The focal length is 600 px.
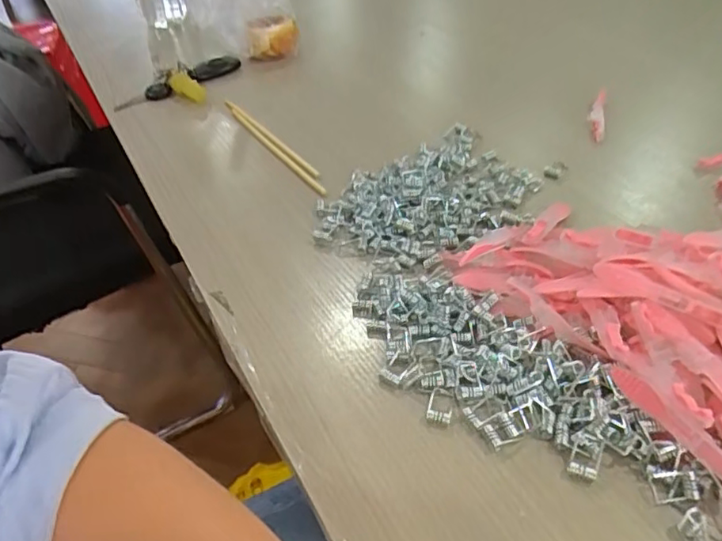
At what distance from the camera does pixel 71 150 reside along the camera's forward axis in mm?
1080

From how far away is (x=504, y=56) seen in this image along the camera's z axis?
4.337 feet

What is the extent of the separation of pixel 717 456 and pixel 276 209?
1.155ft

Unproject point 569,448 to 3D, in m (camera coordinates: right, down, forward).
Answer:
(0.110, 0.094, 0.316)

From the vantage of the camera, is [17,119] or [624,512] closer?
[624,512]

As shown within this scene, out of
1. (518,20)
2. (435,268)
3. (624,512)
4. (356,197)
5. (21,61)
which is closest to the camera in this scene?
(624,512)

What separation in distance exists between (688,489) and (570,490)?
0.182ft

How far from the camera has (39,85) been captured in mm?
1050

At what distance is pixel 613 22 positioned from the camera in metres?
1.371

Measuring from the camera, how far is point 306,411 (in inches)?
13.94

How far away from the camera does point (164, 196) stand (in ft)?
1.836

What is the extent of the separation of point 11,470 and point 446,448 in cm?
20.6

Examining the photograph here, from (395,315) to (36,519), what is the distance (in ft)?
0.736

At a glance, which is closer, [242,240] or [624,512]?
[624,512]

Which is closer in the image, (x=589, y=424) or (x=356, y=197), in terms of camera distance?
(x=589, y=424)

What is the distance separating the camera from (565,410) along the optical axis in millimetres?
328

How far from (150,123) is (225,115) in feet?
0.291

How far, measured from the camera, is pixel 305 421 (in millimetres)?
350

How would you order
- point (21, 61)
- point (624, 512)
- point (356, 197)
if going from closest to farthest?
1. point (624, 512)
2. point (356, 197)
3. point (21, 61)

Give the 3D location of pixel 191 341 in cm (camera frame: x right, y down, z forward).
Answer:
(-35.9, 15.0, 127.1)

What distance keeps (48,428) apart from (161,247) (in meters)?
0.710

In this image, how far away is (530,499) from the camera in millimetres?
304

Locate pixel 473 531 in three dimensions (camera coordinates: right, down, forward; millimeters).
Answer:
(55, 127, 293)
